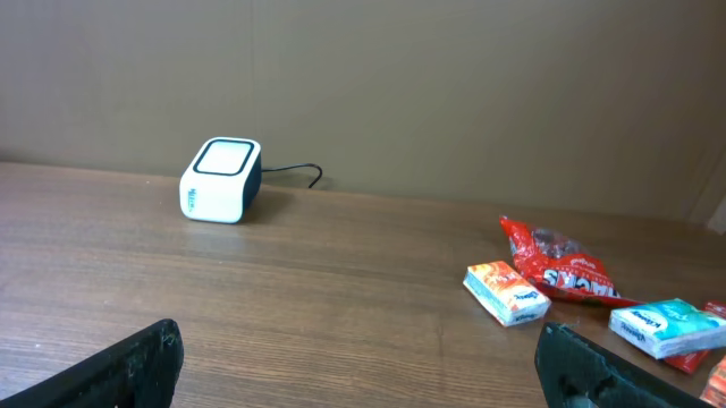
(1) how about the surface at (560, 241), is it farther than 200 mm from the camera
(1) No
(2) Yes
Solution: 2
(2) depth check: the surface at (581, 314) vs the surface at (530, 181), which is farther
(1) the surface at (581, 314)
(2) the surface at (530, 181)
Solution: 2
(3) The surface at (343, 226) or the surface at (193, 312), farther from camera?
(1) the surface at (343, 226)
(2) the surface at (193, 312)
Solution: 1
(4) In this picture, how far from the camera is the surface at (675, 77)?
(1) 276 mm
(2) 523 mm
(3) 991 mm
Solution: 2
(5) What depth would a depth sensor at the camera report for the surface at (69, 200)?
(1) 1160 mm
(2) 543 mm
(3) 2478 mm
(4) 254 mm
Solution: 2
